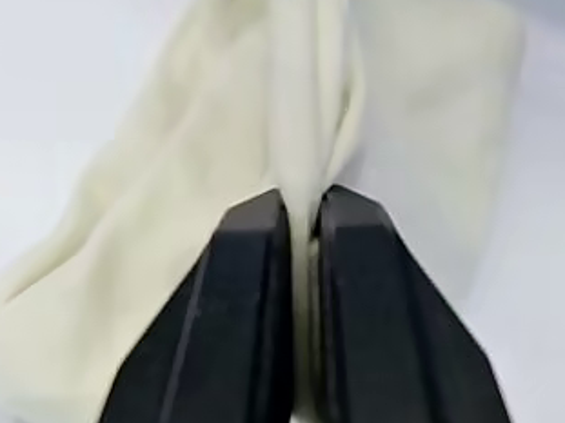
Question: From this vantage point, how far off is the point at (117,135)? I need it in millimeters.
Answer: 224 mm.

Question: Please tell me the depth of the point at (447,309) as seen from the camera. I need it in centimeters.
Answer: 6.5 cm.

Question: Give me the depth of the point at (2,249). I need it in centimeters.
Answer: 19.4 cm.

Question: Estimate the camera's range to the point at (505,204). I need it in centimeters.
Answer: 24.0 cm.

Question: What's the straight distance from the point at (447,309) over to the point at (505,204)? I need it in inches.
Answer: 7.6 in.

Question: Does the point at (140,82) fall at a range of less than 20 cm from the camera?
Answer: No.

